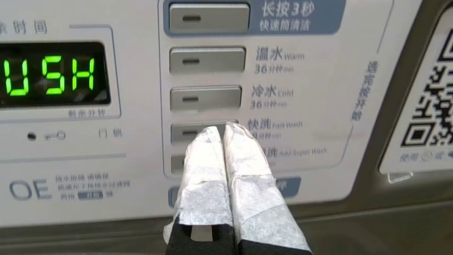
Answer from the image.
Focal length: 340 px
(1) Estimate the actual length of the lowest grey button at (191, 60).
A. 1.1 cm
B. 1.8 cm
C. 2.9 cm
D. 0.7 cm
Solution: C. 2.9 cm
